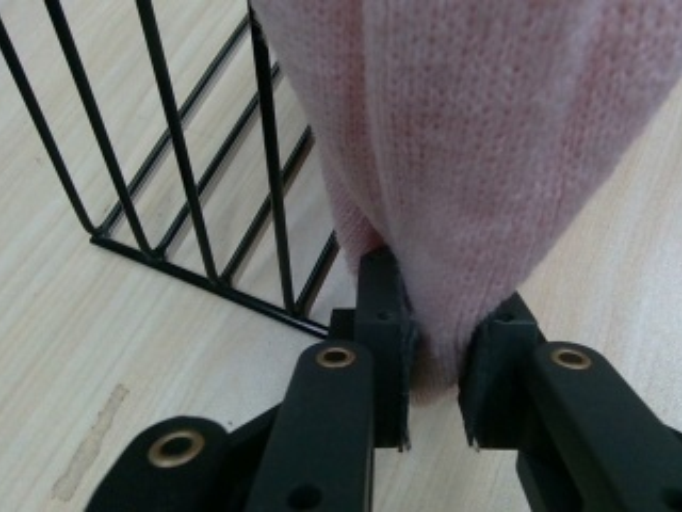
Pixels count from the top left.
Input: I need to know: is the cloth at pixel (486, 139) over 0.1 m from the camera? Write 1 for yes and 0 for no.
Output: 0
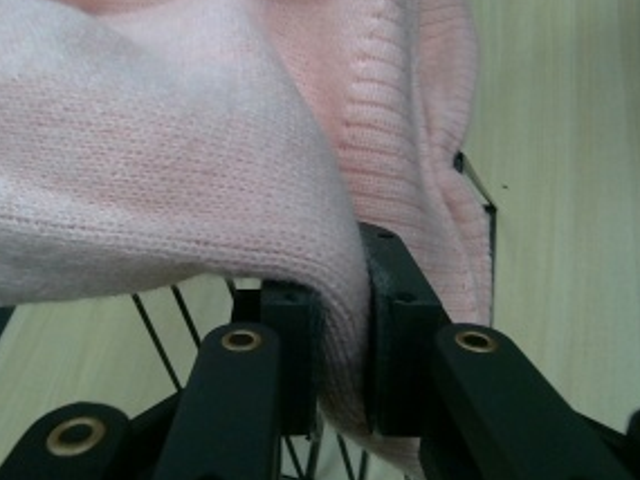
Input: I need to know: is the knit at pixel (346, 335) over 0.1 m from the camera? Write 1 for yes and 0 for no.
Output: 0
